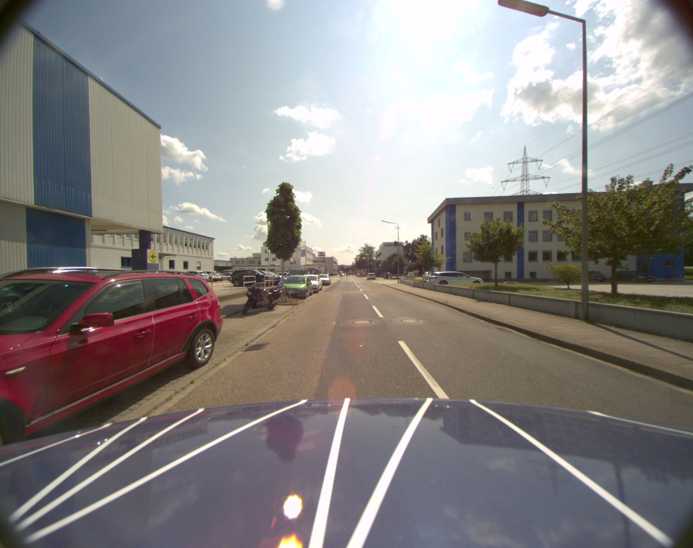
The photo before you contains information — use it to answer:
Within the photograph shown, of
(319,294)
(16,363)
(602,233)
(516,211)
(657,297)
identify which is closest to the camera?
(16,363)

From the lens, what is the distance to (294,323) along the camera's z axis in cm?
854

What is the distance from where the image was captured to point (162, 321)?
3451 millimetres

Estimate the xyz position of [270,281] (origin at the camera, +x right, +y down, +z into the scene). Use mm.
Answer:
(-7126, 478, 22303)

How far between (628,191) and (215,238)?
164 ft

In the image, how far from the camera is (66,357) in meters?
2.27

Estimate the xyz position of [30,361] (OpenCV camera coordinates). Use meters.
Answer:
(-2.68, 0.71, 2.05)

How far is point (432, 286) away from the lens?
18791 millimetres

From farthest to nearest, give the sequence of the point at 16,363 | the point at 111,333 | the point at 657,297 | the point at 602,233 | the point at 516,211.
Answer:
the point at 516,211
the point at 602,233
the point at 657,297
the point at 111,333
the point at 16,363

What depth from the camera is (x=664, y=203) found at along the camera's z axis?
26.1ft

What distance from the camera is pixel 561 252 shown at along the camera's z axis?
42375mm

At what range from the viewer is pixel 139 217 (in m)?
13.5

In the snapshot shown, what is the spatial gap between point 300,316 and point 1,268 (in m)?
10.4

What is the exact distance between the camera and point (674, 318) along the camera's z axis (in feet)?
16.6

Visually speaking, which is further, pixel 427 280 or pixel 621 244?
pixel 427 280

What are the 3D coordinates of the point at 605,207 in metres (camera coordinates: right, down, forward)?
(9.04, -2.43, 8.54)

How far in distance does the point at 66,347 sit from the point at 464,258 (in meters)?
41.1

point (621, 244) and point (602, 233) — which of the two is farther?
point (602, 233)

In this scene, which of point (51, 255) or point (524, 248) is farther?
point (524, 248)

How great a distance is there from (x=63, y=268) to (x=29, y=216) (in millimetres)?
2177

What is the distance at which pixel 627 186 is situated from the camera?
27.2 ft

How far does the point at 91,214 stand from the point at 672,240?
2320 cm

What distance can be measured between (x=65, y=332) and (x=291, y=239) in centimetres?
1050
